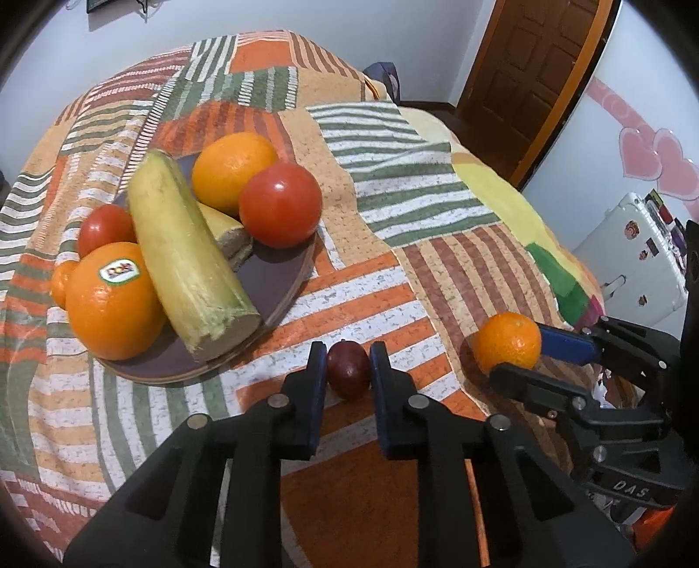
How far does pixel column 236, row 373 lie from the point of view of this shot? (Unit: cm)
Depth: 12.1 centimetres.
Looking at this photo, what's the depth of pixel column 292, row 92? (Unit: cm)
Roughly 31.7 centimetres from the viewpoint.
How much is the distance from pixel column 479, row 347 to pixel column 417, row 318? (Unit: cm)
Around 4.2 centimetres, point to point.
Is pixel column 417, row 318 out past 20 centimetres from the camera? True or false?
false
